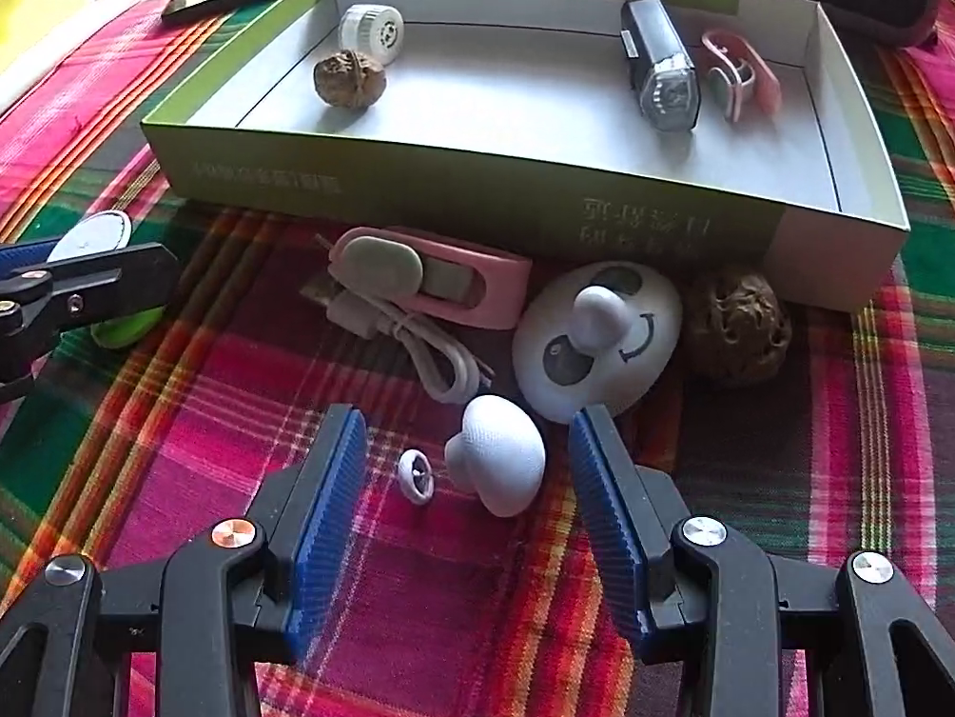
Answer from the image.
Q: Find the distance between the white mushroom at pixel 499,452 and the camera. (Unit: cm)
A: Somewhere near 11.0 cm.
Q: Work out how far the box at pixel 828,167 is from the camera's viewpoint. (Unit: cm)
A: Approximately 18.3 cm.
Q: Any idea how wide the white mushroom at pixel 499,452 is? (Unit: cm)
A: My estimate is 2.0 cm.
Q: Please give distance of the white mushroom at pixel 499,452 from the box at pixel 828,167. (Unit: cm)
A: Approximately 16.4 cm.
